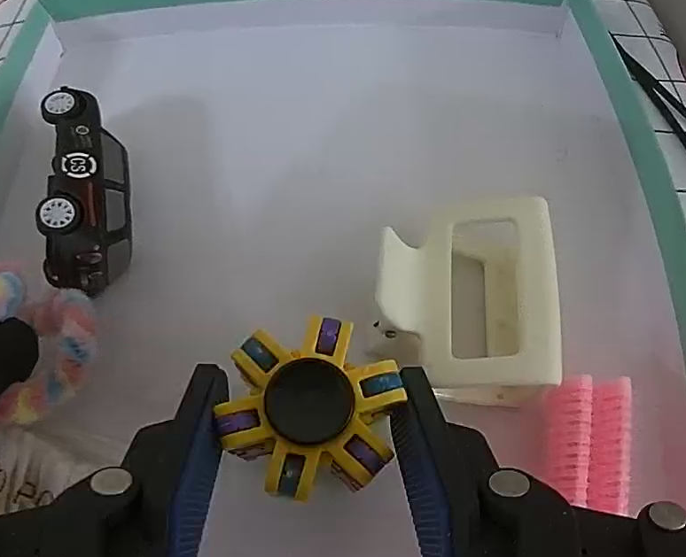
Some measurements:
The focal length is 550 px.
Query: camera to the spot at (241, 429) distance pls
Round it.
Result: I'd say 0.11 metres.
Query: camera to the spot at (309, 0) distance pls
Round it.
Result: I'd say 0.21 metres.
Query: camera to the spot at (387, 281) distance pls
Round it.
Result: I'd say 0.14 metres.
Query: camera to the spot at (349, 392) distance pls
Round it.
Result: I'd say 0.10 metres.
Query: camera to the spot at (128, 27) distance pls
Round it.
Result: I'd say 0.21 metres.
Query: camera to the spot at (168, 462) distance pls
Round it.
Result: I'd say 0.08 metres.
